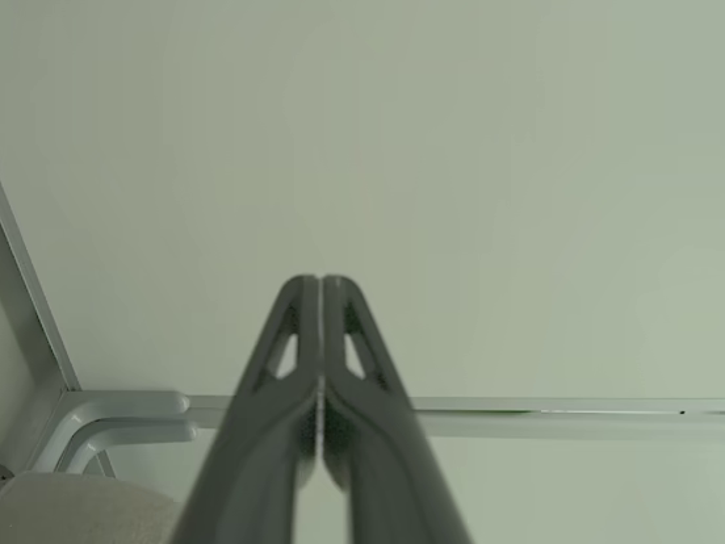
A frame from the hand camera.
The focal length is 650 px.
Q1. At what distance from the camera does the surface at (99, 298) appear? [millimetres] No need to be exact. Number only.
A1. 813

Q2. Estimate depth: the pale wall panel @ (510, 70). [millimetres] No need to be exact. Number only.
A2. 630

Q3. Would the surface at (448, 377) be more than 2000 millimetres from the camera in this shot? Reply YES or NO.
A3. NO

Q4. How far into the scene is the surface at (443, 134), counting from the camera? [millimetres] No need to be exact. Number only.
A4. 672

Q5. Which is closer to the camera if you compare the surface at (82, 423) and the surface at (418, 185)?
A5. surface at (418, 185)

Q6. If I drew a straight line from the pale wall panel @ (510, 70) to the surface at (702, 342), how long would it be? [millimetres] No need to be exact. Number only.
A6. 453

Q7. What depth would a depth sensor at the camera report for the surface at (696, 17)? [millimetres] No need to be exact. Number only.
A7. 595

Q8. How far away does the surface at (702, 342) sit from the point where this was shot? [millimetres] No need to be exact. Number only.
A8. 843

